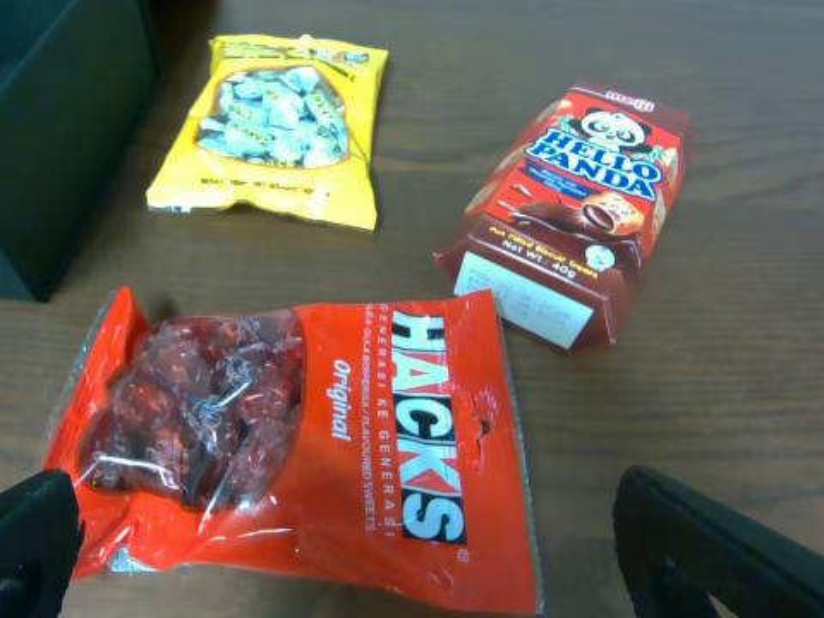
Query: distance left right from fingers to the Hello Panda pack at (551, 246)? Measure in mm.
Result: Right 84 mm.
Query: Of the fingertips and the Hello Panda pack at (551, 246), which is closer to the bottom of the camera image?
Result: The fingertips.
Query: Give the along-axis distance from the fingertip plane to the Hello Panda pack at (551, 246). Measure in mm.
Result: 139 mm.
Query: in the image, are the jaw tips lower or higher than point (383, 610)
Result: Higher.
